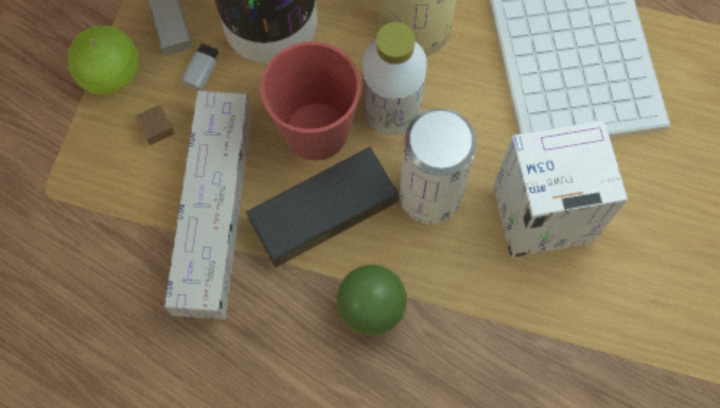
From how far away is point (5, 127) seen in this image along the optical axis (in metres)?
0.857

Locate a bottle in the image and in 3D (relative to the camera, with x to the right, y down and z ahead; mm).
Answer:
(393,80), at (26, -98, 754)

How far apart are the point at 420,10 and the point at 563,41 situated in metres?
0.150

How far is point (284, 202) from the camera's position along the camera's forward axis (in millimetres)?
804

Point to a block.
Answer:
[322,206]

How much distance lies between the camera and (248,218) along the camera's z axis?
818 mm

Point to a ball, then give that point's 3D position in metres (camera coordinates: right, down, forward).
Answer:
(371, 300), at (0.009, 0.075, 0.748)

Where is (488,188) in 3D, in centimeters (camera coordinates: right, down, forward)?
(11.1, -1.4, 83.4)

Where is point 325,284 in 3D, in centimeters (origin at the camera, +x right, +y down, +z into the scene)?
(-2.9, 6.8, 81.0)

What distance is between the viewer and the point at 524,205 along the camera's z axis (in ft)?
2.371

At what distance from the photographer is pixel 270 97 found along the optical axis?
30.85 inches

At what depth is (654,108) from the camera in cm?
83.7

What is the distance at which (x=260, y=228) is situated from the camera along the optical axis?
79.8cm

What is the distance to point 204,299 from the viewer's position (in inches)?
30.29
